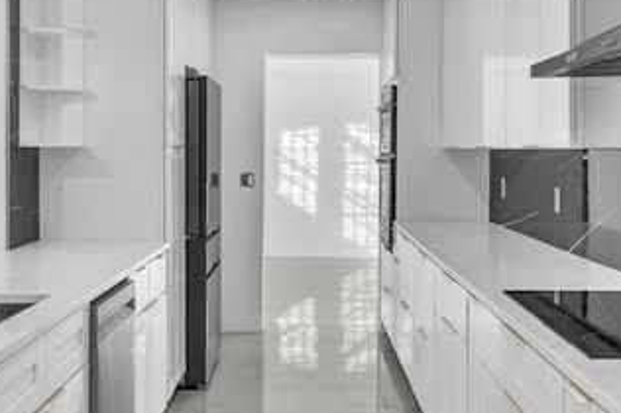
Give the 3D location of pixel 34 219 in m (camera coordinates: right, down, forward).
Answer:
(-1.35, 0.06, 4.04)

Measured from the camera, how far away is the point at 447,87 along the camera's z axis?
499 centimetres

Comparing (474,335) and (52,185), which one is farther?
(52,185)

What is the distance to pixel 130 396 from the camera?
325 cm

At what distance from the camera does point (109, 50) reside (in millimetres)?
4077

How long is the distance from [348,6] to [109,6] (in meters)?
2.37

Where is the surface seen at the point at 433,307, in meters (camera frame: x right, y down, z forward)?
(0.54, 0.44, 3.61)

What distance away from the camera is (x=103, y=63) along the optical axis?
4078 millimetres

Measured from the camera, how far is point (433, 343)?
3.62 meters

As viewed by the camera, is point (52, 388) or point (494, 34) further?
point (494, 34)

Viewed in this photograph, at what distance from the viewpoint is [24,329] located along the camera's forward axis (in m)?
2.14

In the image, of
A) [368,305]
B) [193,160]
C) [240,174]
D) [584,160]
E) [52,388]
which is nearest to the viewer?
[52,388]

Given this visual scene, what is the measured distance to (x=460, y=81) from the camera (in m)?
4.56

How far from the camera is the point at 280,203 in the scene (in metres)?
10.1

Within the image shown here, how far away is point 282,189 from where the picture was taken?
396 inches

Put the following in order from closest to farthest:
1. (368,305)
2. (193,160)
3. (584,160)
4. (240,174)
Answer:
(584,160) < (193,160) < (240,174) < (368,305)

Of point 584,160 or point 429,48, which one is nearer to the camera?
point 584,160

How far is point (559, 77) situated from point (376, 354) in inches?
127

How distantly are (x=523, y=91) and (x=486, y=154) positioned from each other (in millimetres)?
2027

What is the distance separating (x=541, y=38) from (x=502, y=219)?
209cm

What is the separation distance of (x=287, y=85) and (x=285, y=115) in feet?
1.17

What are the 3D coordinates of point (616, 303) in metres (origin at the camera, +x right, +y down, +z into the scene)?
(0.90, 0.28, 2.42)

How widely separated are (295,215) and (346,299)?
2501 mm
